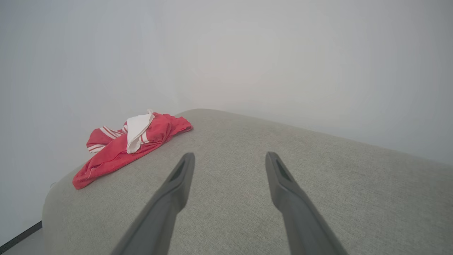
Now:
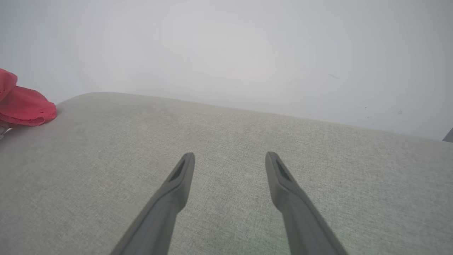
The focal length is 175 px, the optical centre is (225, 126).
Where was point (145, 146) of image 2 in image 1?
[296, 171]
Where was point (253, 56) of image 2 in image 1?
[374, 94]
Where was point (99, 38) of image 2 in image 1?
[209, 64]
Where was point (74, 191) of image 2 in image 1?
[248, 202]
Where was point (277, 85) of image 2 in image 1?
[396, 124]
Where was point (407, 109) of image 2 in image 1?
out of view
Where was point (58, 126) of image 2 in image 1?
[192, 137]
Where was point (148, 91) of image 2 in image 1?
[241, 112]
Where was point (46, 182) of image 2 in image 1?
[214, 189]
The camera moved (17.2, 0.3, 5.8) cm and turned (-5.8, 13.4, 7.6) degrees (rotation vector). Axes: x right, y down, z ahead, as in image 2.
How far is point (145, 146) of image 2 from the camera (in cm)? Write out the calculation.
In image 1: (296, 171)
Lens distortion: small
Corrected for the turn = (296, 171) rotated by (5.8, -13.4, -7.6) degrees = (255, 144)
Disparity in x = 255 - 145 = 110 px
Pixels from centre = 255 - 225 = 30 px
Depth = (focal length * move right - pixels from centre * move ahead) / disparity = (175 * 17.2 - 30 * 5.8) / 110 = (3010 - 174) / 110 = 2836 / 110 = 25.8 cm
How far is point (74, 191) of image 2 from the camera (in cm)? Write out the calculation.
In image 1: (248, 202)
Lens distortion: too large to triangulate
Depth ~ 20.9 cm
